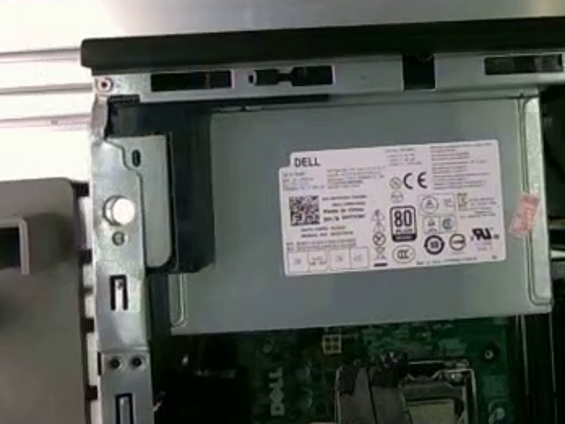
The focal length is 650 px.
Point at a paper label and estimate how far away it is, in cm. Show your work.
Location: (398, 205)
Opposite edges: (280, 215), (502, 200)
Apparent size = √((502 - 280)² + (215 - 200)²) = 223 px
Real size ≈ 7.7 cm
Distance = focal length × real size / apparent size = 650 × 7.7 / 223 = 22.4 cm
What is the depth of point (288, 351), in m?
0.36
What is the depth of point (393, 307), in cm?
22.3
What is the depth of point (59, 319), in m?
0.37
